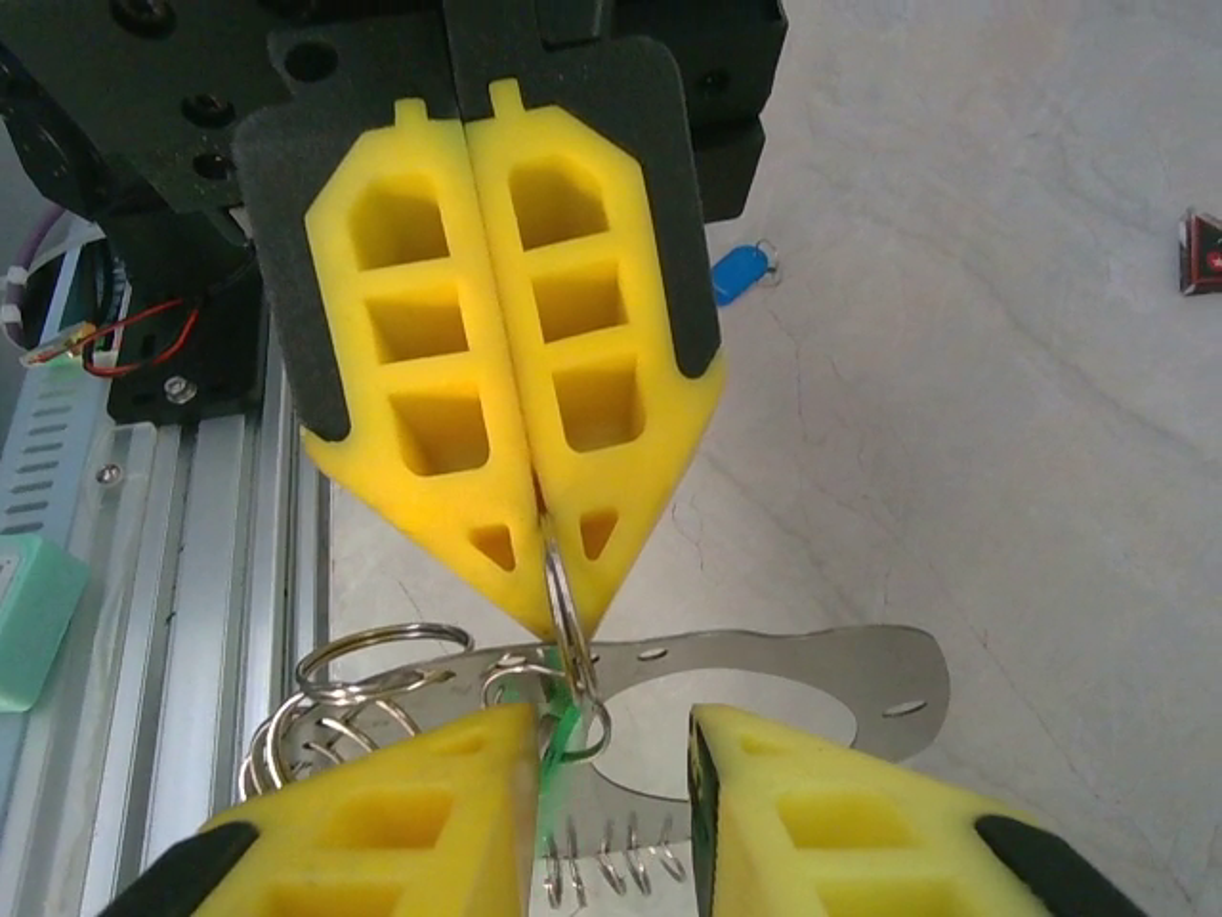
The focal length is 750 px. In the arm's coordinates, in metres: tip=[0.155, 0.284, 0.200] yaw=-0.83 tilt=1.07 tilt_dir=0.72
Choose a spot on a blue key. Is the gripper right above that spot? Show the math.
Blue key: at (745, 268)
Where the gripper would land: (594, 895)
Error right in the picture ≈ 0.082 m
Error up in the picture ≈ 0.292 m
Picture right, in the arm's axes = (cos(yaw), sin(yaw)) = (cos(-0.83), sin(-0.83)) = (0.675, -0.738)
Picture up, in the arm's axes = (-sin(yaw), cos(yaw)) = (0.738, 0.675)
Move = error right × picture right + error up × picture up = 0.082 × (0.675, -0.738) + 0.292 × (0.738, 0.675) = (0.271, 0.137) m
Target = tip + move = (0.155, 0.284) + (0.271, 0.137) = (0.426, 0.421) m
Length of the move = √(0.271² + 0.137²) = 0.304 m
Lined up (within 0.02 m)? 0.304 ≥ 0.02, so no
